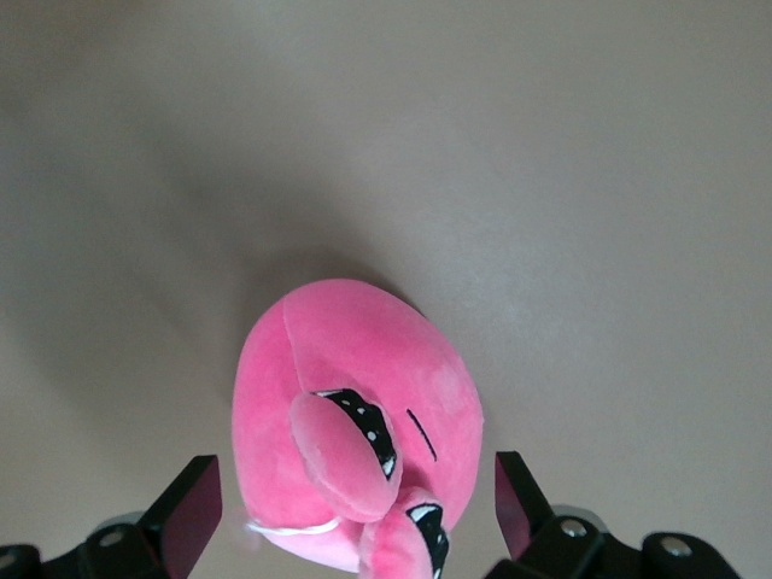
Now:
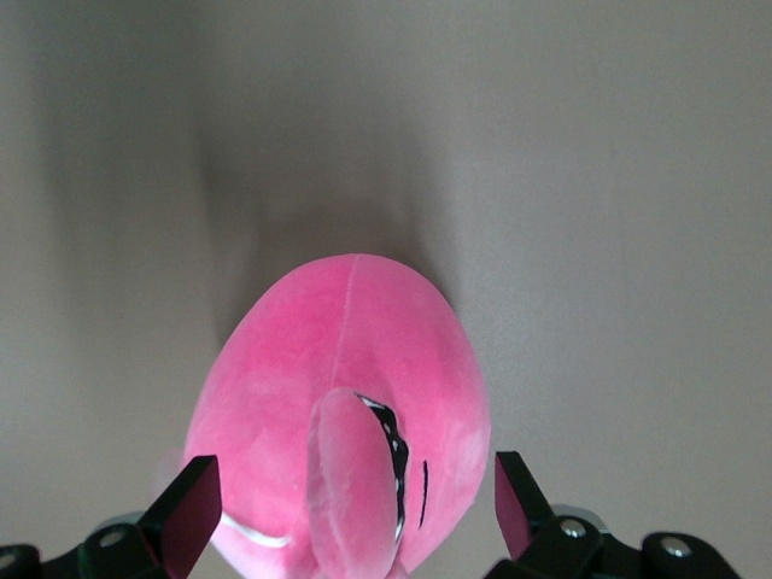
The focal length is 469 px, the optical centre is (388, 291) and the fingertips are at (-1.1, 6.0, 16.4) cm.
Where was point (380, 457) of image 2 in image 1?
[337, 423]
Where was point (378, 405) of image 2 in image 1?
[335, 391]
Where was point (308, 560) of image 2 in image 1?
[357, 524]
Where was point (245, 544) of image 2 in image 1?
[314, 540]
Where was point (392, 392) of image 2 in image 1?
[351, 376]
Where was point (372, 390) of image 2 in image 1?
[334, 383]
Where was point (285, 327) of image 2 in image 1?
[257, 377]
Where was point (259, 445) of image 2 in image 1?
[281, 468]
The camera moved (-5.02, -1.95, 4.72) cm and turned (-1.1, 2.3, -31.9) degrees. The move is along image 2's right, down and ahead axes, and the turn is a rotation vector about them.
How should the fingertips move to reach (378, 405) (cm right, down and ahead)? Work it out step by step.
Same point in image 1: (335, 391)
Lens distortion: small
With the camera's turn undone = (335, 391) rotated by (1.1, -2.3, 31.9) degrees = (274, 334)
Shift in x = 274 - 378 = -104 px
Pixels from centre = 274 - 388 = -114 px
Depth = (focal length × move right - pixels from centre × move ahead) / shift = (469 × (-5.02) - (-114) × 4.72) / (-104) = (-2354.38 - (-538.08)) / (-104) = -1816.3 / (-104) = 17.5 cm
Right of the camera = (x - centre x) × depth / focal length = (378 - 388) × 17.5 / 469 = -0.4 cm
Down from the camera = (y - centre y) × depth / focal length = (405 - 291) × 17.5 / 469 = 4.3 cm
From the fingertips = (right, down, depth) - fingertips = (-0.4, 4.3, 17.5) - (-1.1, 6.0, 16.4) = (0.7, -1.7, 1.1) cm
Between the fingers? maybe
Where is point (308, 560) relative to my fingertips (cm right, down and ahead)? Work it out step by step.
Same point in image 1: (357, 524)
Lens distortion: small
With the camera's turn undone = (357, 524) rotated by (1.1, -2.3, 31.9) degrees = (223, 459)
Shift in y = 459 - 560 = -101 px
Pixels from centre = 459 - 291 = 168 px
Depth = (focal length × move down - pixels from centre × move ahead) / shift = (469 × (-1.95) - 168 × 4.72) / (-101) = (-914.55 - 792.96) / (-101) = -1707.51 / (-101) = 16.9 cm
Right of the camera = (x - centre x) × depth / focal length = (308 - 388) × 16.9 / 469 = -2.9 cm
Down from the camera = (y - centre y) × depth / focal length = (560 - 291) × 16.9 / 469 = 9.7 cm
From the fingertips = (right, down, depth) - fingertips = (-2.9, 9.7, 16.9) - (-1.1, 6.0, 16.4) = (-1.8, 3.7, 0.5) cm
Between the fingers? no
